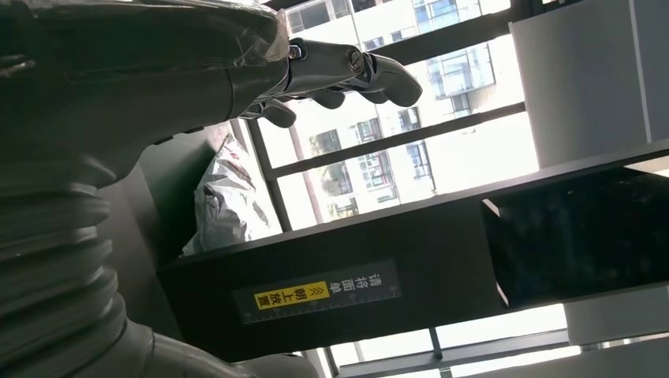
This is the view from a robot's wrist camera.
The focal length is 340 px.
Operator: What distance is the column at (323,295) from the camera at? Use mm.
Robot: 441 mm
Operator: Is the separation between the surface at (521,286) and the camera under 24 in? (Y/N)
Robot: Y
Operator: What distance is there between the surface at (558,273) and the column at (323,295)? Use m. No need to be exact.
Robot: 0.29 m
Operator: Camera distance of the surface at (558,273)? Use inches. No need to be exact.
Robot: 16 in
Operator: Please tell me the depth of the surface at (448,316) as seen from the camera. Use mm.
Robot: 428 mm
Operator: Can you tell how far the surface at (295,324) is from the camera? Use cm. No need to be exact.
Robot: 45 cm
